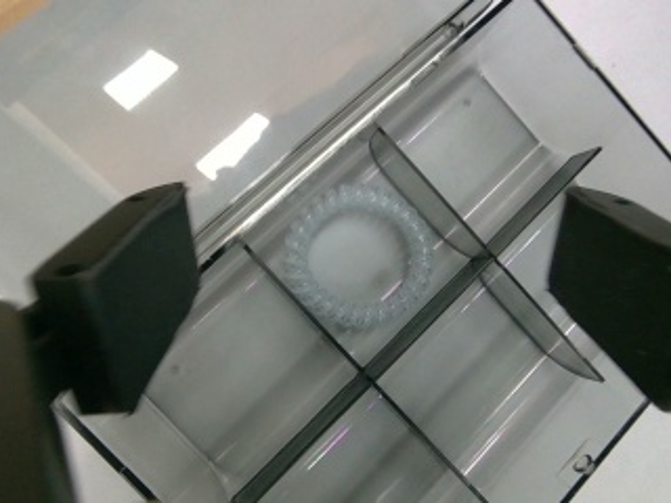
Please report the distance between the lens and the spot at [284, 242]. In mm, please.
164mm
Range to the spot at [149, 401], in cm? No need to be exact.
16cm
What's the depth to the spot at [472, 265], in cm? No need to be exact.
17cm
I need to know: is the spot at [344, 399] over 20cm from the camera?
no
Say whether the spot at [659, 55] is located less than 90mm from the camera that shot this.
no
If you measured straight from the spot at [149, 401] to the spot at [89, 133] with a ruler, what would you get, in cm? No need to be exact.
10cm
